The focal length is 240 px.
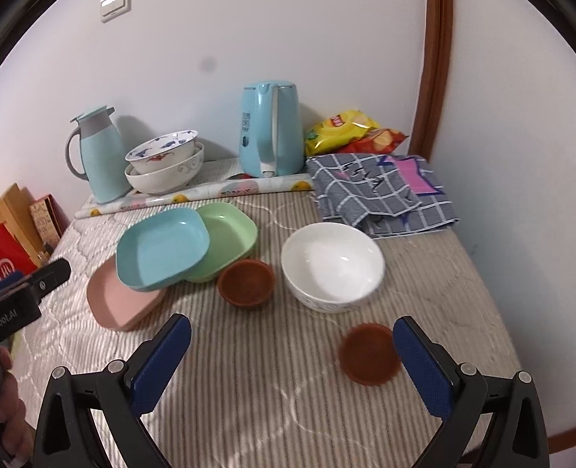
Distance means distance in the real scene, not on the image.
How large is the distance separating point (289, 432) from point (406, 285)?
24.9 cm

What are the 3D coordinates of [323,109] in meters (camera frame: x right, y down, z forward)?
(0.090, -0.318, 0.544)

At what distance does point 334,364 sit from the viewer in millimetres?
232

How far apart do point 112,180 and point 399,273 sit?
63.5 centimetres

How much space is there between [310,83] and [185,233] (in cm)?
45.2

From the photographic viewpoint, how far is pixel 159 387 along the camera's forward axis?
2.66 inches

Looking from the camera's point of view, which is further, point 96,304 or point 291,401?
point 96,304

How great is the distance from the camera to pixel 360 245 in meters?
0.298

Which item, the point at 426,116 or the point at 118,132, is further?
the point at 426,116

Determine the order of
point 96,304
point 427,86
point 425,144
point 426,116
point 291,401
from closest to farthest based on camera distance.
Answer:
point 291,401
point 96,304
point 427,86
point 426,116
point 425,144

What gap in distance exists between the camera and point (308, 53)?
0.441 meters

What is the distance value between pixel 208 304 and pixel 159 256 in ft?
0.336

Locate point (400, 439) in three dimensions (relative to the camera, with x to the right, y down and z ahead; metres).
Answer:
(0.119, 0.216, 0.159)

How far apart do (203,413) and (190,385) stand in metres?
0.036

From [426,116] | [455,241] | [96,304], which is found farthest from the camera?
[426,116]

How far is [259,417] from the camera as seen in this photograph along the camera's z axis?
0.619ft

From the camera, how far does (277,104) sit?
396mm

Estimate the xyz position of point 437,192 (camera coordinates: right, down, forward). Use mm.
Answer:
(295, -88, 400)

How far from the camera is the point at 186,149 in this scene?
1.442ft

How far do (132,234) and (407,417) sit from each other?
0.445m

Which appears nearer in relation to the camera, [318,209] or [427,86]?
[318,209]

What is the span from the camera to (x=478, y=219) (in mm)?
424

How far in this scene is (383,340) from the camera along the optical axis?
8.97 inches
